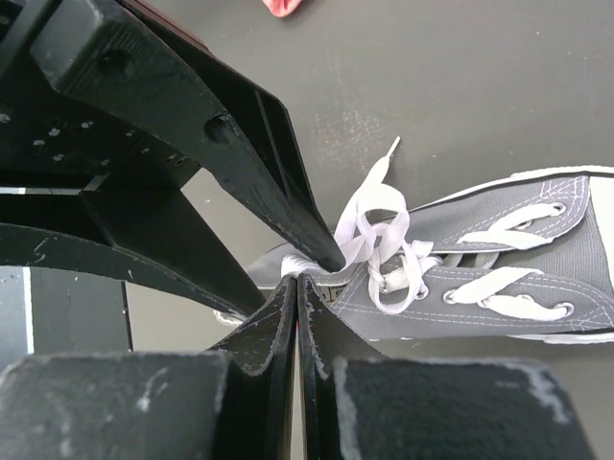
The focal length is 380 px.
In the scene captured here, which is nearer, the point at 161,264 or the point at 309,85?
the point at 161,264

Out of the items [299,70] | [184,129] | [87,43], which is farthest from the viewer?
[299,70]

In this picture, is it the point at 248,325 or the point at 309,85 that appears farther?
the point at 309,85

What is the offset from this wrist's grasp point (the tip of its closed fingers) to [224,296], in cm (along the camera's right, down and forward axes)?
(-3.0, 0.6, 0.7)

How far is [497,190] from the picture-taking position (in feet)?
0.676

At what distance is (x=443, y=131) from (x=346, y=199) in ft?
0.259

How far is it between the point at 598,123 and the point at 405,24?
143mm

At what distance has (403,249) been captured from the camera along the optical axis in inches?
7.03

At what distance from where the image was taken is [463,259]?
19.3cm

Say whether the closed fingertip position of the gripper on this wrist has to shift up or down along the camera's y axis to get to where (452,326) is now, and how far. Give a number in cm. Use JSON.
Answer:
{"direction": "down", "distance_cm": 2.6}

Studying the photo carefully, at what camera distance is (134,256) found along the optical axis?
0.131 metres

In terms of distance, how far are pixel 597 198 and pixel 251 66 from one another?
0.265 m

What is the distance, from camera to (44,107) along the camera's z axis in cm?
9.7

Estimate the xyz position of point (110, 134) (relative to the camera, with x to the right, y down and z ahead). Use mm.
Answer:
(-63, -32, 121)

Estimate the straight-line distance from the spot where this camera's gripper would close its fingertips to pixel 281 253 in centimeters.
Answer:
8.7

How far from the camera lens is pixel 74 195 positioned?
0.422ft

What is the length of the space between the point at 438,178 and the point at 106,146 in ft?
0.643

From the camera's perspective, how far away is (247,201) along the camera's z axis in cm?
12.7

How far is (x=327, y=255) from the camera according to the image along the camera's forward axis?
14.8 cm

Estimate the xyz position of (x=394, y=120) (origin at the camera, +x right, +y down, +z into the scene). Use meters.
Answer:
(0.062, -0.079, 0.263)

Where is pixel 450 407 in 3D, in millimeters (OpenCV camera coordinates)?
(12, 15, 32)

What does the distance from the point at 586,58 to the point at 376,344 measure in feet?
0.710

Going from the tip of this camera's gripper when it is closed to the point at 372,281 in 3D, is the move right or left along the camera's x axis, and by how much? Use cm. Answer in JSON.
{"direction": "right", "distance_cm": 3.5}

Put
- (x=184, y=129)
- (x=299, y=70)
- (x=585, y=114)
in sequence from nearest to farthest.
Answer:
(x=184, y=129) → (x=585, y=114) → (x=299, y=70)

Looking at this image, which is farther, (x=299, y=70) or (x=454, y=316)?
(x=299, y=70)

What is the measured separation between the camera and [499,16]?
9.70 inches

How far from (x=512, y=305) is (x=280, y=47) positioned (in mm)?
260
